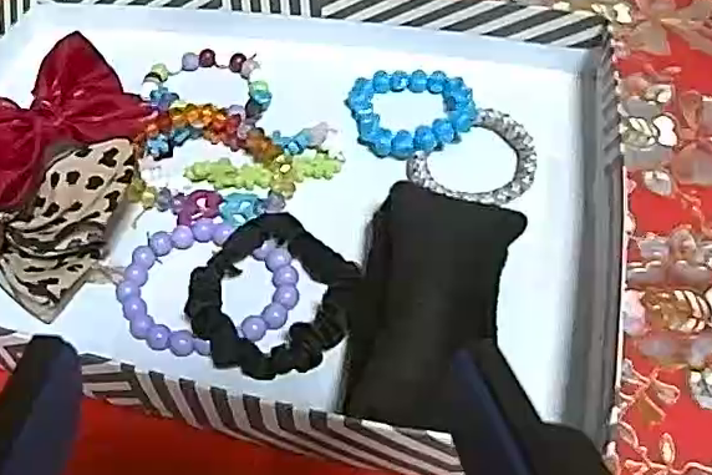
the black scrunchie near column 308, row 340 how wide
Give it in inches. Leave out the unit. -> 2.5
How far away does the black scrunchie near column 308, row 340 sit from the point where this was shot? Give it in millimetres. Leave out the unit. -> 266
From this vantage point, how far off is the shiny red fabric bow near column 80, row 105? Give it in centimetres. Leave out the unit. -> 35.7
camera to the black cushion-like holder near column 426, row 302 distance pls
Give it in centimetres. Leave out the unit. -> 23.4
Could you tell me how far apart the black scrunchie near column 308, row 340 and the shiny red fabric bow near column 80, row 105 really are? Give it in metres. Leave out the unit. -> 0.164
